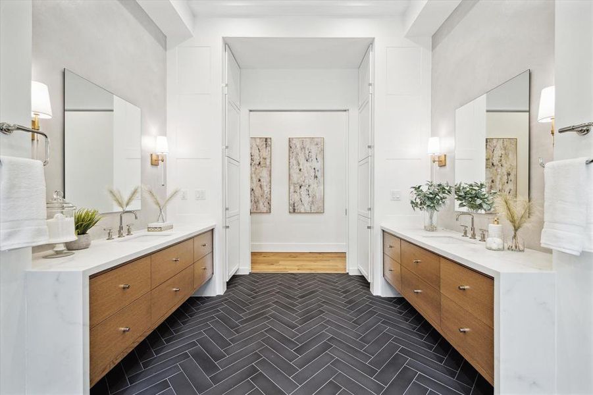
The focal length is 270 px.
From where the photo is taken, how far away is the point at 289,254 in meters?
5.13

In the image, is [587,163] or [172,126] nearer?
[587,163]

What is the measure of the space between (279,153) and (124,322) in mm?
4154

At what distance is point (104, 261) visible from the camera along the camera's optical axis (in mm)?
1377

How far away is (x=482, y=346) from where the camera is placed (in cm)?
141

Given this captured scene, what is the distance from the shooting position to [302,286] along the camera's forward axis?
3.29m

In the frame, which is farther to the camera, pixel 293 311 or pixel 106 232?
pixel 293 311

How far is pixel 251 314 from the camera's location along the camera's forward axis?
8.34 ft

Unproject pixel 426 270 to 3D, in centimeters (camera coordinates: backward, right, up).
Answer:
(-205, 99, -56)

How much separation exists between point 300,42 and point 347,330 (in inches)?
123

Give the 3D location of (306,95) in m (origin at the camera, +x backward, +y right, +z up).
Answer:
(-3.82, 0.14, 1.45)

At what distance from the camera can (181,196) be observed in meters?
3.06

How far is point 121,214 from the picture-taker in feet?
7.16

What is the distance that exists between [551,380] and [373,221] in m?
1.95

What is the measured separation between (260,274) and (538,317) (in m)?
3.07

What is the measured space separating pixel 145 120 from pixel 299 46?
197cm

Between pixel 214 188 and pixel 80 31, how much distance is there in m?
1.68

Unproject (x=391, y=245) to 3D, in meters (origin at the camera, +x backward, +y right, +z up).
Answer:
(-2.79, 0.99, -0.50)

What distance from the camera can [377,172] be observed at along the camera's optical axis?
3.06 m

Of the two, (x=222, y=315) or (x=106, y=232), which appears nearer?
(x=106, y=232)

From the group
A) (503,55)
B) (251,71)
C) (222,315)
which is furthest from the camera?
(251,71)

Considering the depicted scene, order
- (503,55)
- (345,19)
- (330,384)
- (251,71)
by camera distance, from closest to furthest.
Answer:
(330,384), (503,55), (345,19), (251,71)

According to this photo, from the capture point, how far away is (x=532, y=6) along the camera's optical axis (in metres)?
1.77
